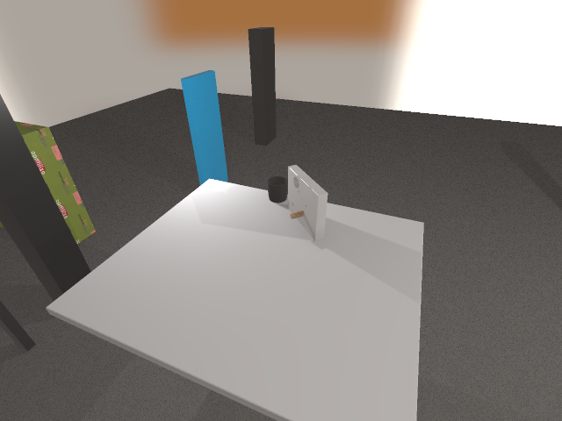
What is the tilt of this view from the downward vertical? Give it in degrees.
56°.
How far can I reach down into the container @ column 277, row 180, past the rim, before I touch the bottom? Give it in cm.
7.8 centimetres.
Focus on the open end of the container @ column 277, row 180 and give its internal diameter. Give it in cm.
7.2 centimetres.
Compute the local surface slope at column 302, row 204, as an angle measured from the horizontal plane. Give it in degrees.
90°.
